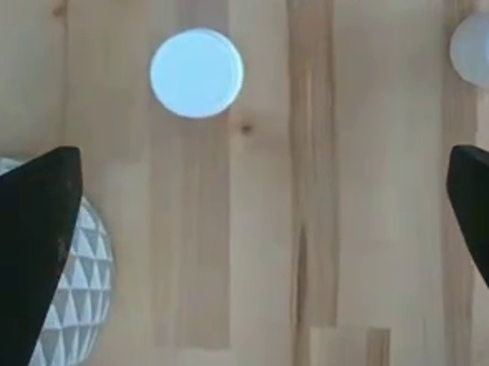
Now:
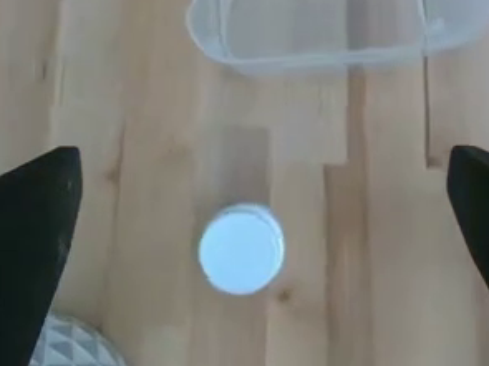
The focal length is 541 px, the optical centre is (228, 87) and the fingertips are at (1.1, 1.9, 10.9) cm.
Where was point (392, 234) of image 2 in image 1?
[358, 60]
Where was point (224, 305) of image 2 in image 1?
[183, 134]
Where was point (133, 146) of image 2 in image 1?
out of view
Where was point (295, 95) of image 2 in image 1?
out of view
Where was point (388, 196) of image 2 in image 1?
[356, 22]
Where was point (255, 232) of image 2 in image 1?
[212, 52]
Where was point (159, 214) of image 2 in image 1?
[114, 50]
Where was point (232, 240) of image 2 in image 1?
[188, 58]
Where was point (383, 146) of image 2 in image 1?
out of view
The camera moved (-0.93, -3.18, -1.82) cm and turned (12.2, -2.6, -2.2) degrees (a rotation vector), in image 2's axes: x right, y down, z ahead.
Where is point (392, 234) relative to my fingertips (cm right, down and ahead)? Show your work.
Match in image 1: (358, 60)
Lens distortion: small
With the camera's turn undone = (358, 60) rotated by (-12.2, 2.6, 2.2) degrees = (385, 182)
Parallax in y = 182 - 234 = -52 px
Pixels from centre = 182 - 87 = 95 px
Depth = (focal length * move down - pixels from centre * move ahead) / parallax = (541 * (-3.18) - 95 * (-1.82)) / (-52) = (-1720.38 - (-172.9)) / (-52) = -1547.48 / (-52) = 29.8 cm
Right of the camera = (x - centre x) * depth / focal length = (392 - 228) * 29.8 / 541 = 9.0 cm
Down from the camera = (y - centre y) * depth / focal length = (234 - 87) * 29.8 / 541 = 8.1 cm
From the fingertips = (right, down, depth) - fingertips = (9.0, 8.1, 29.8) - (1.1, 1.9, 10.9) = (7.9, 6.2, 18.9) cm
Would closing now pinch that exact spot? no
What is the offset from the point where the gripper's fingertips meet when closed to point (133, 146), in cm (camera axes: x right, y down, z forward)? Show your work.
Match in image 1: out of view, so can't triangulate
Estimated depth ≈ 31.5 cm
Right of the camera = (x - centre x) * depth / focal length = (133 - 228) * 31.5 / 541 = -5.5 cm
Down from the camera = (y - centre y) * depth / focal length = (146 - 87) * 31.5 / 541 = 3.4 cm
From the fingertips = (right, down, depth) - fingertips = (-5.5, 3.4, 31.5) - (1.1, 1.9, 10.9) = (-6.6, 1.5, 20.6) cm
Would closing now pinch that exact spot? no
